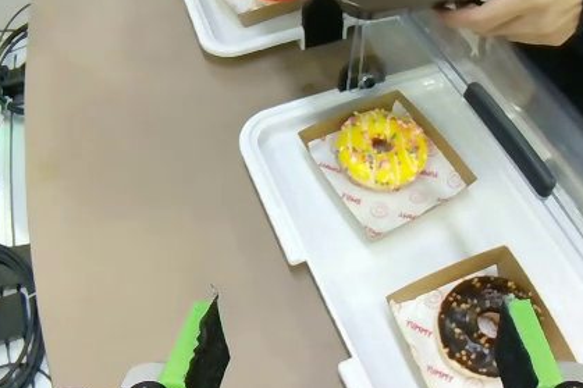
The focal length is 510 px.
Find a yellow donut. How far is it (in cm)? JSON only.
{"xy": [381, 146], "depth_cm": 51.0}
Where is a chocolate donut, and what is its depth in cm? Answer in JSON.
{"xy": [470, 349], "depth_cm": 39.7}
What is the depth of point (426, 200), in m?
0.505
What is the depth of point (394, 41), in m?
0.648
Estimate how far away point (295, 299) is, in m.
0.447
